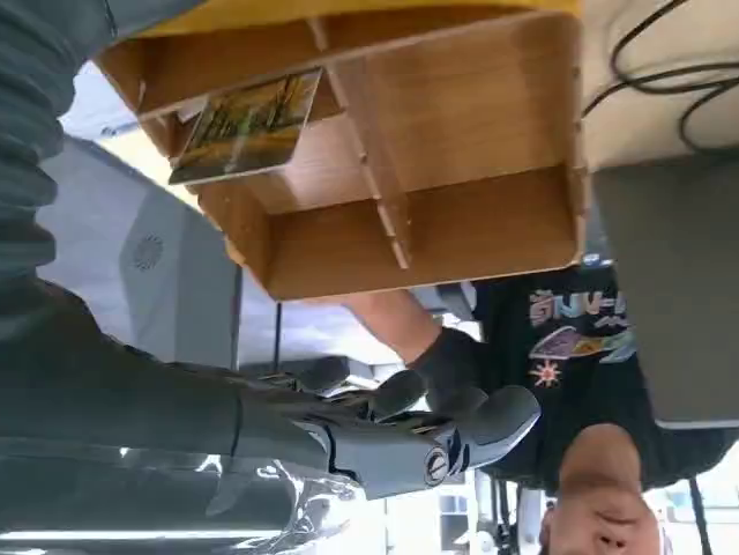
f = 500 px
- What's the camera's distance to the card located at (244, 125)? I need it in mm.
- 204 millimeters
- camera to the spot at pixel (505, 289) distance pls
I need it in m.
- 0.971 meters
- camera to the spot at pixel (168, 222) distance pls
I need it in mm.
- 1229 millimeters
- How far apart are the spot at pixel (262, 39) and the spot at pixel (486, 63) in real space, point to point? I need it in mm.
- 105 millimeters
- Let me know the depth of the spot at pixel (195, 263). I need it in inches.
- 48.6 inches
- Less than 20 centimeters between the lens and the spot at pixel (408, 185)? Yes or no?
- No
